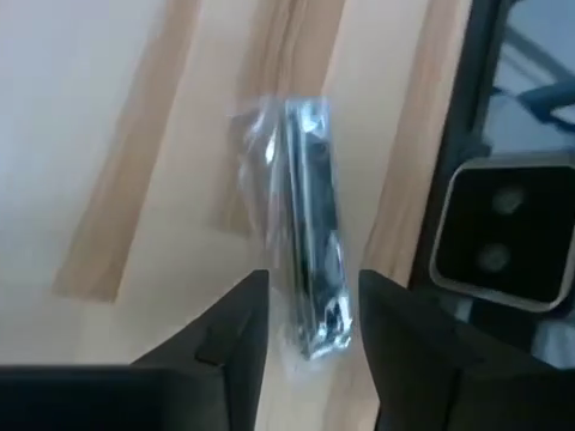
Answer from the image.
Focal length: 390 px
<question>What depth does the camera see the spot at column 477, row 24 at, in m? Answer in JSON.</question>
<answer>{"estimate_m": 0.157}</answer>
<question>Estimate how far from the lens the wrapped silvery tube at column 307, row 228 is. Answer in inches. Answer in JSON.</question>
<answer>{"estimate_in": 4.8}</answer>
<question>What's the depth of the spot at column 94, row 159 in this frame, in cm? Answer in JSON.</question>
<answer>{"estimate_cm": 9.9}</answer>
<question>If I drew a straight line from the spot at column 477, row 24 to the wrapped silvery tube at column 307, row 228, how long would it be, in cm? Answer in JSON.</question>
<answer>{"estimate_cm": 11.3}</answer>
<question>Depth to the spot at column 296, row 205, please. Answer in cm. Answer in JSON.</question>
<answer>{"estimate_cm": 12.2}</answer>
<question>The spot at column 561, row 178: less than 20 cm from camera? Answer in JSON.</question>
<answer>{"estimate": true}</answer>
